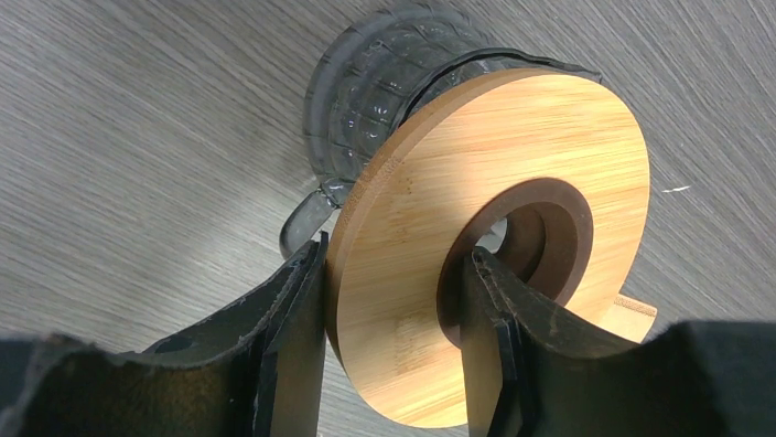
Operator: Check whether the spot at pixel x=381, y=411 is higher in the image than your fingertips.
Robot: no
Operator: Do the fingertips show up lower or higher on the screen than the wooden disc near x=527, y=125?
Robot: lower
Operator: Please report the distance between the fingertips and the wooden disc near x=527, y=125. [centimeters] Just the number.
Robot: 5.6
